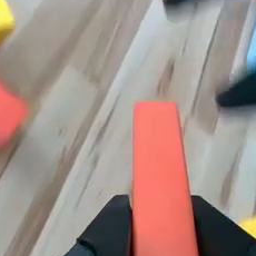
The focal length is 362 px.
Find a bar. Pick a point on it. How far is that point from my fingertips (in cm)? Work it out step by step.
Where the fingertips would meet: at (158, 215), depth ≈ 11.0 cm
Bar: at (162, 205), depth ≈ 8.8 cm
Forward = object depth − fingertip depth = 8.8 − 11.0 = -2.2 cm
Right of the fingertips ≈ -0.1 cm
Down from the fingertips ≈ -0.6 cm
Distance = √(forward² + right² + down²) = √((-2.2)² + (-0.1)² + (-0.6)²) = 2.3 cm
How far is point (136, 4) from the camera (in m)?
0.367
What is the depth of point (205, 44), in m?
0.424
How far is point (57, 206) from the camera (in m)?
0.272
